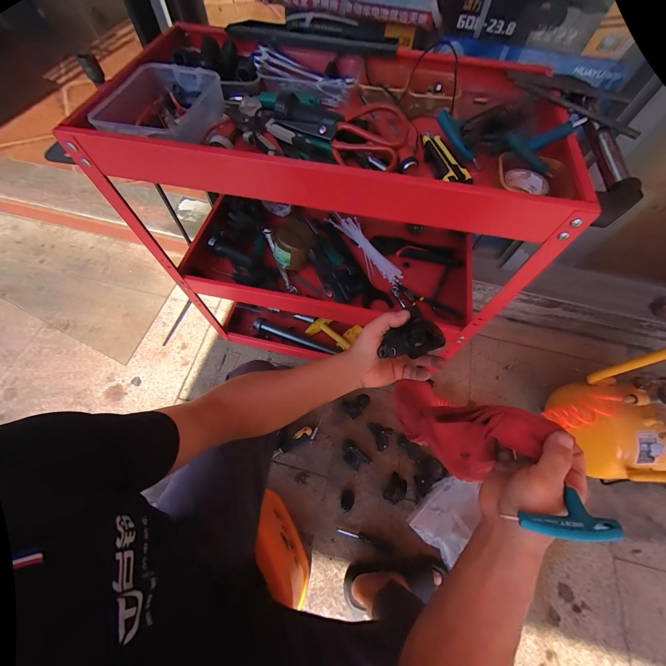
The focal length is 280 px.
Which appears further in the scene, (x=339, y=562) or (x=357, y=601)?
(x=339, y=562)

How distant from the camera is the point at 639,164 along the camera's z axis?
65.0 cm

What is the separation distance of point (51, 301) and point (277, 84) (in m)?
1.08

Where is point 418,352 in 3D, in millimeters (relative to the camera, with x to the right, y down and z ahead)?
(117, 26, 385)

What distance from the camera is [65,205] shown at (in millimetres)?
1081

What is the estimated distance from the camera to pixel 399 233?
0.75m

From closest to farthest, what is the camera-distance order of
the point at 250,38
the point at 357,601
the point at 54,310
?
1. the point at 250,38
2. the point at 357,601
3. the point at 54,310

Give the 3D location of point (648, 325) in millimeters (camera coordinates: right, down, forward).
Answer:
(1013, -24, 903)

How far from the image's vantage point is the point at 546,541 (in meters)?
0.26

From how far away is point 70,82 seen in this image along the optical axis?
4.291ft

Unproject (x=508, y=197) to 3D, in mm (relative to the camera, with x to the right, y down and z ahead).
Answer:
(205, -158, 329)

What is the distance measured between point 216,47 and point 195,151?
31.9cm

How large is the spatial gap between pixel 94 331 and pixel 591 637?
64.29 inches

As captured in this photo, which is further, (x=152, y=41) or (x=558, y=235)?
(x=152, y=41)

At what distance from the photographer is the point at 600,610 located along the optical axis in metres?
0.69

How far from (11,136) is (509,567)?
1915mm

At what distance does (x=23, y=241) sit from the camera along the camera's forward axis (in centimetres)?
106.8

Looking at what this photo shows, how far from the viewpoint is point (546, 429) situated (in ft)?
0.94

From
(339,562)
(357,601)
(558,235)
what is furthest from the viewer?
(339,562)

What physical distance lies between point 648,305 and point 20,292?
2099 millimetres

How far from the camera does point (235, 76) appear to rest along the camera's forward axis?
494 millimetres

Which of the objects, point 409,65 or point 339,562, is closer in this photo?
point 409,65

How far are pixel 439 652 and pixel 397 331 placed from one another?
0.32m
